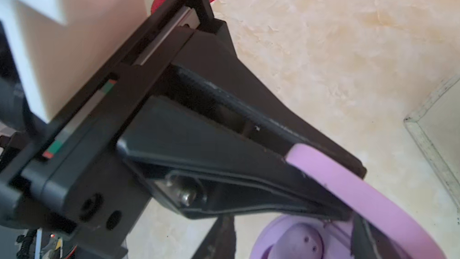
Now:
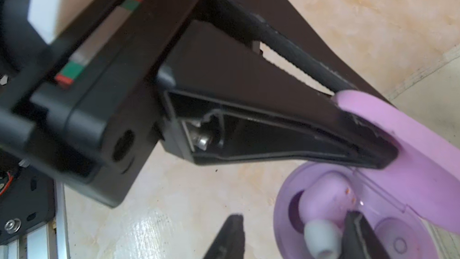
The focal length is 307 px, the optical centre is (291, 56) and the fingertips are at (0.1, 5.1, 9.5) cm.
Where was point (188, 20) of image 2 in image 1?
[146, 97]
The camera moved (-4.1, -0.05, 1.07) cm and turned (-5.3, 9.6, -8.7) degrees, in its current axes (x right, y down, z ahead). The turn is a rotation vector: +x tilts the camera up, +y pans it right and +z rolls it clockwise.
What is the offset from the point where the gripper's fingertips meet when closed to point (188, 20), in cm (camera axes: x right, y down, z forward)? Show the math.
In image 1: (146, 97)
Lens distortion: small
Corrected for the turn = (146, 97) rotated by (5.3, -9.6, 8.7) degrees = (75, 42)
Parallax in x = 75 − 188 = -113 px
Pixels from centre = 75 − 291 = -216 px
Depth = (focal length × move right − pixels from centre × move ahead) / parallax = (307 × (-4.1) − (-216) × 1.07) / (-113) = (-1258.7 − (-231.12)) / (-113) = -1027.58 / (-113) = 9.1 cm
Right of the camera = (x − centre x) × depth / focal length = (188 − 291) × 9.1 / 307 = -3.1 cm
Down from the camera = (y − centre y) × depth / focal length = (20 − 56) × 9.1 / 307 = -1.1 cm
From the fingertips = (right, down, depth) − fingertips = (-3.1, -1.1, 9.1) − (0.1, 5.1, 9.5) = (-3.2, -6.2, -0.4) cm
Would the fingertips close on that exact spot? no
